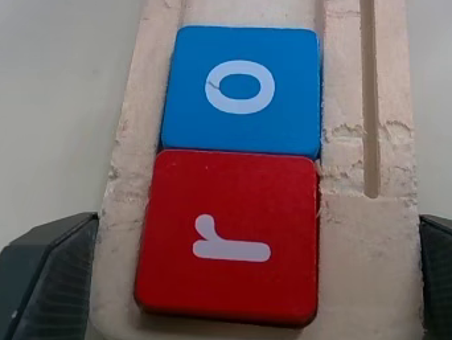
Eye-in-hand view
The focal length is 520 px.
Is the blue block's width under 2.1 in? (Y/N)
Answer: Y
